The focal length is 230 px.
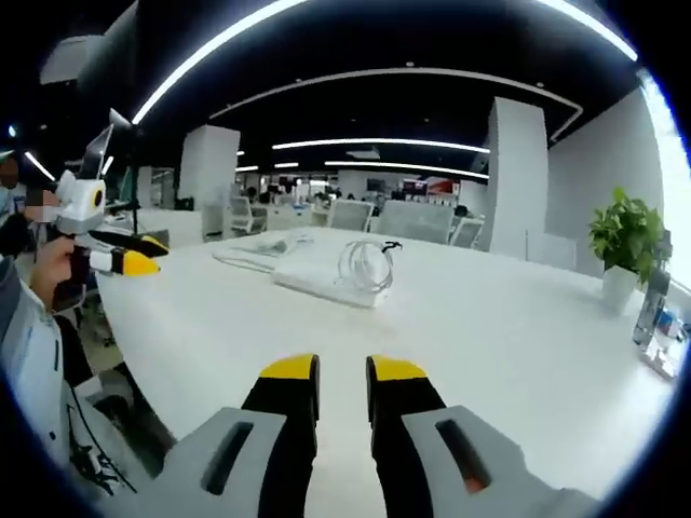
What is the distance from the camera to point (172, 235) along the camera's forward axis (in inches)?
65.86

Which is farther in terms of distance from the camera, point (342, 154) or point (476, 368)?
point (342, 154)

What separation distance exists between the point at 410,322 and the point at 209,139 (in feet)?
16.950

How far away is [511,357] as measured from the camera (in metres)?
0.209

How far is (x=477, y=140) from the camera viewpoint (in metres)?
3.227

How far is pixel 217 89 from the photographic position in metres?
2.478

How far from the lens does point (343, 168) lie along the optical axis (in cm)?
485.7

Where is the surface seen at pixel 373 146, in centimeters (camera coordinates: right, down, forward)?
(63.0, -246.2, 452.8)

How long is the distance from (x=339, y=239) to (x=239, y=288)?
60.6cm

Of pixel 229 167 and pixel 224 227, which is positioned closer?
pixel 224 227

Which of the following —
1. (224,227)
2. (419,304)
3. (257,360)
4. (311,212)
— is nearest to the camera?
(257,360)

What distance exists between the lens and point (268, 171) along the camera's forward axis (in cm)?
505.6

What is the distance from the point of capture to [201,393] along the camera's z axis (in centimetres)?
14.0

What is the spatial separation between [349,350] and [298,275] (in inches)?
6.99

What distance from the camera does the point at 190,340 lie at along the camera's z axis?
206mm

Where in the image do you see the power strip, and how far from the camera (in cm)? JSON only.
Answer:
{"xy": [323, 278], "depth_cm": 36.3}

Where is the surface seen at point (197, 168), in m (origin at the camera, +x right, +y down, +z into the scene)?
(-3.009, -1.852, 3.715)

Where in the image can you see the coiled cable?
(367, 264)

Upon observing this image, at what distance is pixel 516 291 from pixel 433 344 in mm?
377

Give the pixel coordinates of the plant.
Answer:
[626,232]
